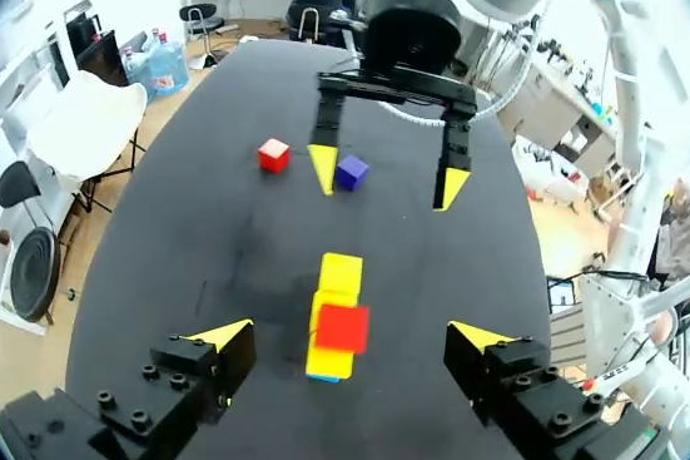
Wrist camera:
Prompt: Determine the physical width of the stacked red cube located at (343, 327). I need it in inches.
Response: 1.3 inches.

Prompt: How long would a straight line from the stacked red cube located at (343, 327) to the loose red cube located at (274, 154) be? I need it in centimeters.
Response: 24.5 centimeters.

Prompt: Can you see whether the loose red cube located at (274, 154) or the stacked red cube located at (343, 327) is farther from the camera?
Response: The loose red cube.

